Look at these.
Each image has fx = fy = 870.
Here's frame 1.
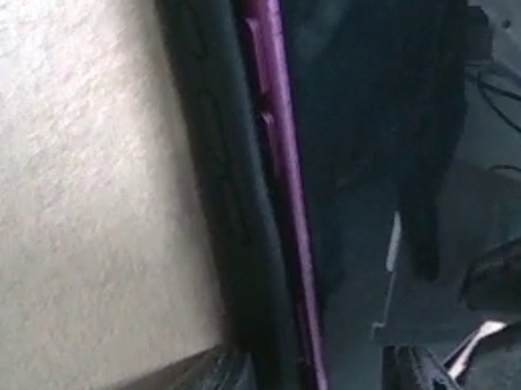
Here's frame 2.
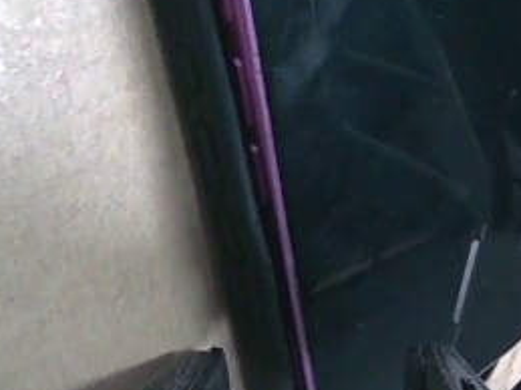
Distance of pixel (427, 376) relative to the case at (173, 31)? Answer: about 2.4 inches
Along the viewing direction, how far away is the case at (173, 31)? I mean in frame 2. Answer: about 4.8 inches
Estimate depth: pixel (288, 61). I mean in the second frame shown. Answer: about 4.8 inches
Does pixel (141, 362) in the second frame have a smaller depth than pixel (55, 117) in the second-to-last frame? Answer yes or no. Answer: no
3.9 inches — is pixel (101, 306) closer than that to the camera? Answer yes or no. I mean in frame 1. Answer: no
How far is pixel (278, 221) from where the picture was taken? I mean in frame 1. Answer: about 5.0 inches
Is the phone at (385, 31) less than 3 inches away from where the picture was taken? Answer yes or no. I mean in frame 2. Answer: no
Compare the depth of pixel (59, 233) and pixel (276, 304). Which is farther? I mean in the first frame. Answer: pixel (276, 304)
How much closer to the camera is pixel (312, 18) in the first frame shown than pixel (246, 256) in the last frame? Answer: 1.0 inches
